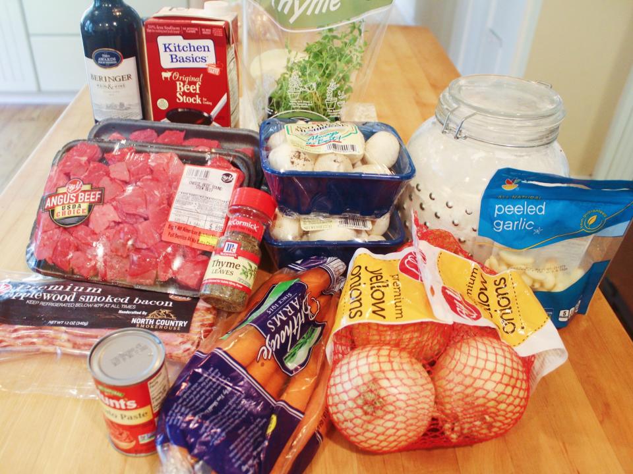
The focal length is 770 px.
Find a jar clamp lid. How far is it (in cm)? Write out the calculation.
Position in the image: (501, 110)
Edges: (438, 105), (563, 116)
Apparent span = √((563 - 438)² + (116 - 105)²) = 125 px
Real span ≈ 11.9 cm
Distance = focal length × real span / apparent span = 770 × 11.9 / 125 = 73.3 cm
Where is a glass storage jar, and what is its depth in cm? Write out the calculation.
Position in the image: (479, 147)
Edges: (404, 220), (548, 85)
Apparent span = √((548 - 404)² + (220 - 85)²) = 197 px
Real span ≈ 18.7 cm
Distance = focal length × real span / apparent span = 770 × 18.7 / 197 = 73.1 cm
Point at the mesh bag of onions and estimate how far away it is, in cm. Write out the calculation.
Position in the image: (434, 349)
Edges: (329, 381), (548, 318)
Apparent span = √((548 - 329)² + (381 - 318)²) = 228 px
Real span ≈ 18.5 cm
Distance = focal length × real span / apparent span = 770 × 18.5 / 228 = 62.5 cm
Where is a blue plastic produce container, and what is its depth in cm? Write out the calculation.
Position in the image: (335, 183)
Edges: (264, 175), (405, 184)
Apparent span = √((405 - 264)² + (184 - 175)²) = 141 px
Real span ≈ 13.3 cm
Distance = focal length × real span / apparent span = 770 × 13.3 / 141 = 72.6 cm
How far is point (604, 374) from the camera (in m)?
0.709
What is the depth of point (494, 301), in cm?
66.8
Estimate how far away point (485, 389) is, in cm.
60.2
